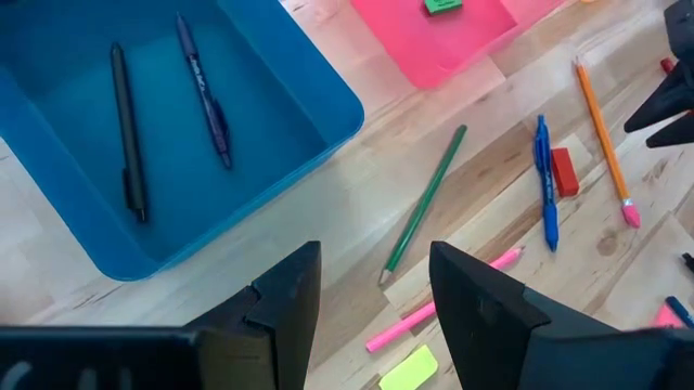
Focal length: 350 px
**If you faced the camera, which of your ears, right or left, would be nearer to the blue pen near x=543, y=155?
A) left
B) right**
A

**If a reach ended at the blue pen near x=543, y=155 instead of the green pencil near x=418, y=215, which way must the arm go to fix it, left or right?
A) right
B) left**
B

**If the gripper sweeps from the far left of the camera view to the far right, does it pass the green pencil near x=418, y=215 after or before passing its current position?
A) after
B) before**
A

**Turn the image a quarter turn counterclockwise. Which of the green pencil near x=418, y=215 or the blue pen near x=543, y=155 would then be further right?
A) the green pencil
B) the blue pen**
A

